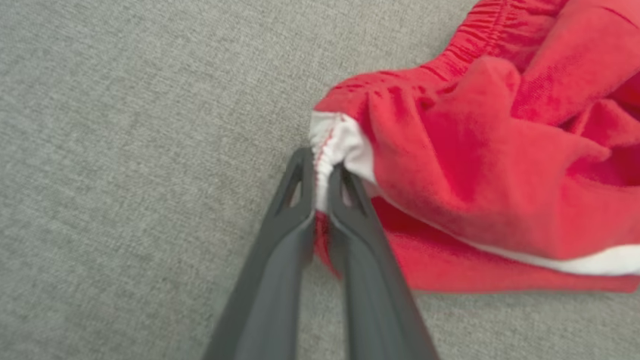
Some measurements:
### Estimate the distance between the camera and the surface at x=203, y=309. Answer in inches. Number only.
4

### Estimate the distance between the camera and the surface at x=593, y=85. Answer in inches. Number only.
5

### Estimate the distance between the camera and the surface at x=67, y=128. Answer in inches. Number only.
4

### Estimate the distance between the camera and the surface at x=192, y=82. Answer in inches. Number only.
5

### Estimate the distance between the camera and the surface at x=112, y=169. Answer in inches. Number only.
4

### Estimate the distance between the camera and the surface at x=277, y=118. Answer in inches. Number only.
5

